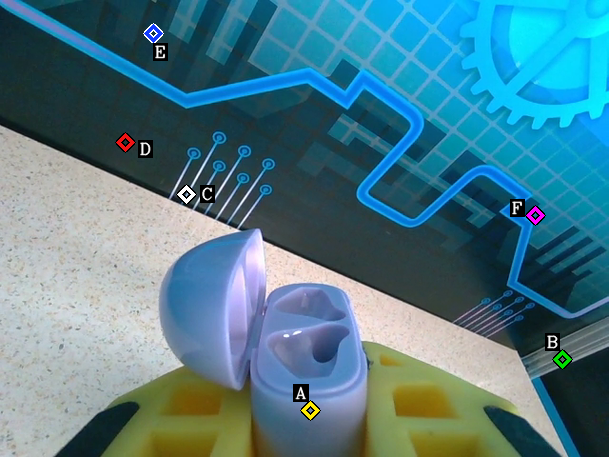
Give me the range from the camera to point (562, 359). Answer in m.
0.824 metres.

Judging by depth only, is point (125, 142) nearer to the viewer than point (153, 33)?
No.

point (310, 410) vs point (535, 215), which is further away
Point (535, 215).

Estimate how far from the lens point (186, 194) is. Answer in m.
0.537 metres.

